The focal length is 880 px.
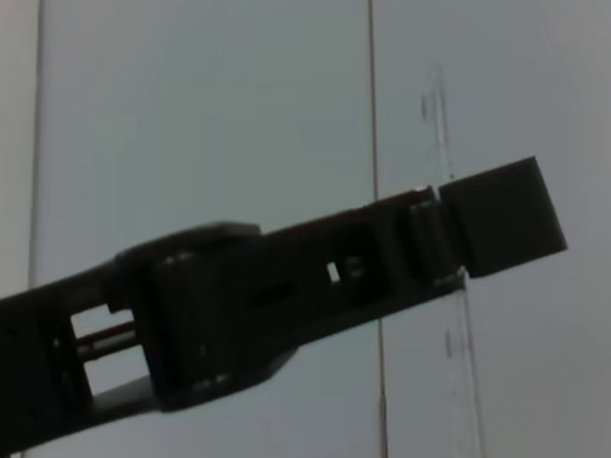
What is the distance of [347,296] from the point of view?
0.412 ft

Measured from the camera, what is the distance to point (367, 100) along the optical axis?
552 millimetres

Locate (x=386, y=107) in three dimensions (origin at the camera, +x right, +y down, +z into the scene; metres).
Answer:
(0.050, -0.074, 0.542)

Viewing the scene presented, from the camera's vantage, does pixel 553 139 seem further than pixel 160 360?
Yes

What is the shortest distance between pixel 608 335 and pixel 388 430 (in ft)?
0.477

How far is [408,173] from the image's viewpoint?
0.528 meters

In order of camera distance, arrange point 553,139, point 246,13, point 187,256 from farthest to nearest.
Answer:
point 246,13 → point 553,139 → point 187,256

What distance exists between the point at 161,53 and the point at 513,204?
592mm

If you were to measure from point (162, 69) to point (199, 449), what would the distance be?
291 millimetres

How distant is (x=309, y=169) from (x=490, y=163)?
134 mm

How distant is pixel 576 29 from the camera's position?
1.518 ft

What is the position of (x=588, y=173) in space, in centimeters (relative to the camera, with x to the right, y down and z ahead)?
(14.2, -2.8, 45.3)

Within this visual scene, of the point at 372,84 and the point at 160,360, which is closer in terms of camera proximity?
the point at 160,360

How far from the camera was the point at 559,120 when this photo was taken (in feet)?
1.529

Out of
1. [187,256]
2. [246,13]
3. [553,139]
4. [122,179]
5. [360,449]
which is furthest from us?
[122,179]

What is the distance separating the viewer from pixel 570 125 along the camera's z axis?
1.514ft

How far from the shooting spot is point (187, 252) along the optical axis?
114 mm

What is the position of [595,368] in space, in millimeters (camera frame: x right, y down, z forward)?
(141, 67, 447)

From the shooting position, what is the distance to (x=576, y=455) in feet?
1.479

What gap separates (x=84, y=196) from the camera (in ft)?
2.473

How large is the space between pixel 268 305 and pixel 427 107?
0.416m

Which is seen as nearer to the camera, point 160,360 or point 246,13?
point 160,360

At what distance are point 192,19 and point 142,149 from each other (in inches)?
4.40
